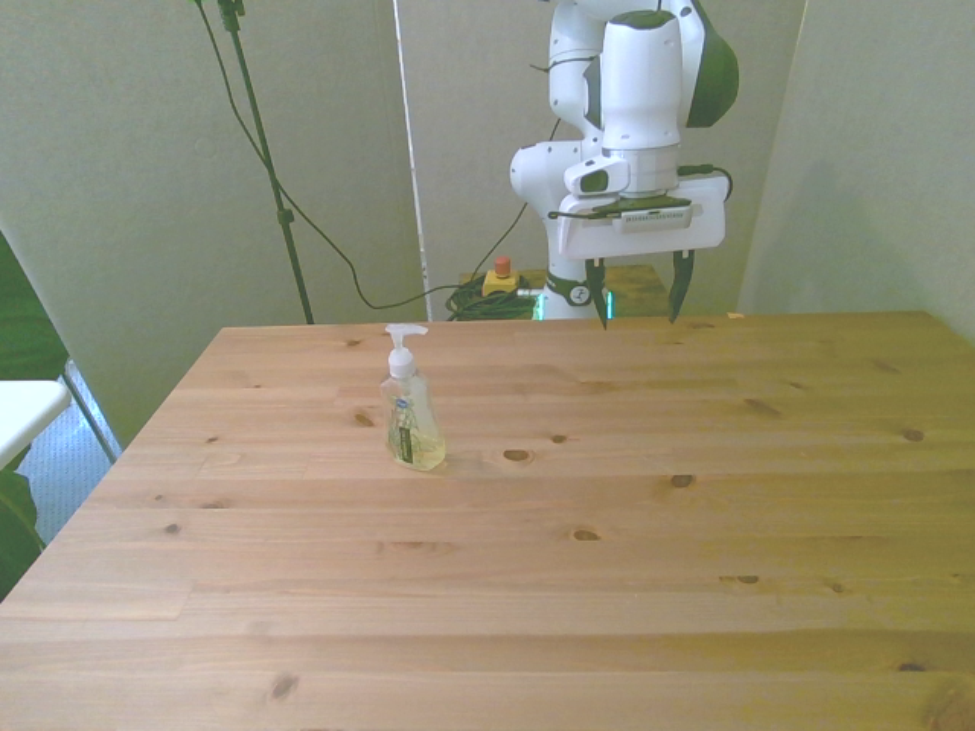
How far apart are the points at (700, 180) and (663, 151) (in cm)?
7.7
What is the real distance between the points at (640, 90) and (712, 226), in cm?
18.1
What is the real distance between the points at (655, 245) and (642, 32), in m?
0.23
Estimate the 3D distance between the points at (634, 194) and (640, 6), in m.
0.31
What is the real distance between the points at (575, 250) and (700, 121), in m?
0.21
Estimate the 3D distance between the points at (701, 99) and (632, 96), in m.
0.12
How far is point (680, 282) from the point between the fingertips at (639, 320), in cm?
7.0
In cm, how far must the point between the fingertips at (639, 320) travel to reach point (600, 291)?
7.1
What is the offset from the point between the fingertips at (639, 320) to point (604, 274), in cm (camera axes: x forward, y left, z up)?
-3.9, 5.3, 5.3
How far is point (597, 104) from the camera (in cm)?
68.1
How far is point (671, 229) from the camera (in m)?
0.70
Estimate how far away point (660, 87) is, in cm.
61.1
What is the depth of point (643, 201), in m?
0.68
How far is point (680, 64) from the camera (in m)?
0.61
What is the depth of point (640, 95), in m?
0.61
